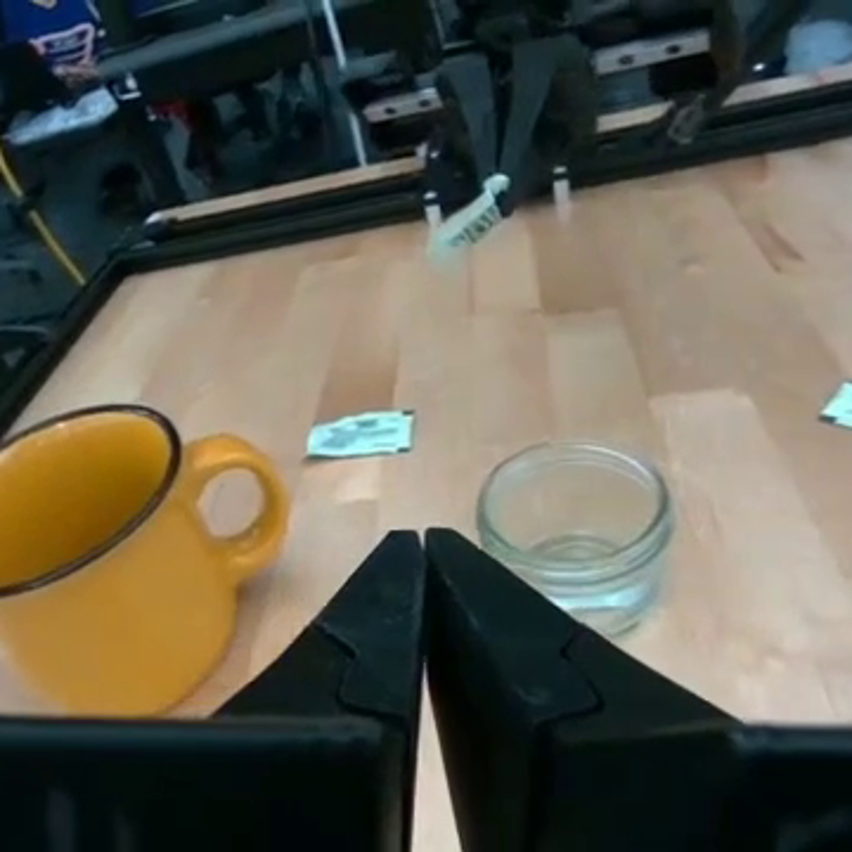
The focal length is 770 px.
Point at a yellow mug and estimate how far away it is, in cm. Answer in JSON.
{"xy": [124, 635], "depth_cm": 29.5}
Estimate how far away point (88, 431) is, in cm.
34.7
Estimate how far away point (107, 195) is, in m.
2.48
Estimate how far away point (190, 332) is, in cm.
63.6
